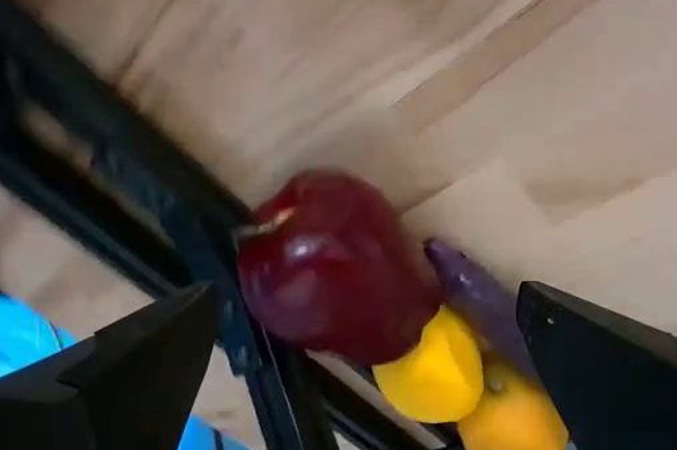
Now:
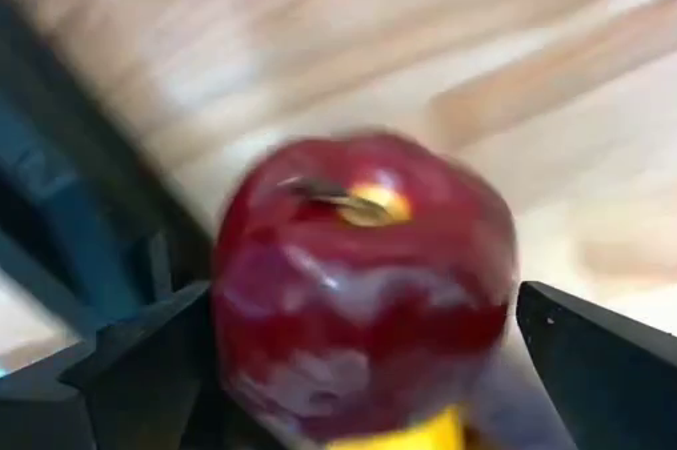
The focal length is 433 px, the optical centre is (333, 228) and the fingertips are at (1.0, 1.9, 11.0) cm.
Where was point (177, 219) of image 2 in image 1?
[242, 218]
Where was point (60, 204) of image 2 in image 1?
[170, 220]
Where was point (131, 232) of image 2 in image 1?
[216, 230]
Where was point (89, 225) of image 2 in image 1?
[192, 233]
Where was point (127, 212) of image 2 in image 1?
[211, 218]
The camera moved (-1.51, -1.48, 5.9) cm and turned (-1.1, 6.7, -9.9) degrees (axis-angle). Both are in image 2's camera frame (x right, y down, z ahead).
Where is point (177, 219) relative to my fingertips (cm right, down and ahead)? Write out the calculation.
Same point in image 1: (242, 218)
Lens distortion: small
With the camera's turn undone = (242, 218) rotated by (1.1, -6.7, 9.9) degrees = (192, 189)
Disparity in y = 189 - 219 = -30 px
Pixels from centre = 189 - 228 = -39 px
Depth = (focal length × move down - pixels from centre × move ahead) / disparity = (433 × (-1.48) - (-39) × 5.9) / (-30) = (-640.84 - (-230.1)) / (-30) = -410.74 / (-30) = 13.7 cm
Right of the camera = (x - centre x) × depth / focal length = (177 - 333) × 13.7 / 433 = -4.9 cm
Down from the camera = (y - centre y) × depth / focal length = (219 - 228) × 13.7 / 433 = -0.3 cm
Offset = (right, down, depth) - fingertips = (-4.9, -0.3, 13.7) - (1.0, 1.9, 11.0) = (-5.9, -2.2, 2.7) cm
Between the fingers? no
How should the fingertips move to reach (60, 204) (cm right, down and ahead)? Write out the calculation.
Same point in image 1: (170, 220)
Lens distortion: small
With the camera's turn undone = (170, 220) rotated by (1.1, -6.7, 9.9) degrees = (114, 177)
Disparity in x = 114 - 60 = 54 px
Pixels from centre = 114 - 333 = -219 px
Depth = (focal length × move right - pixels from centre × move ahead) / disparity = (433 × (-1.51) - (-219) × 5.9) / 54 = (-653.83 - (-1292.1)) / 54 = 638.27 / 54 = 11.8 cm
Right of the camera = (x - centre x) × depth / focal length = (60 - 333) × 11.8 / 433 = -7.4 cm
Down from the camera = (y - centre y) × depth / focal length = (204 - 228) × 11.8 / 433 = -0.7 cm
Offset = (right, down, depth) - fingertips = (-7.4, -0.7, 11.8) - (1.0, 1.9, 11.0) = (-8.4, -2.6, 0.8) cm
Between the fingers? no
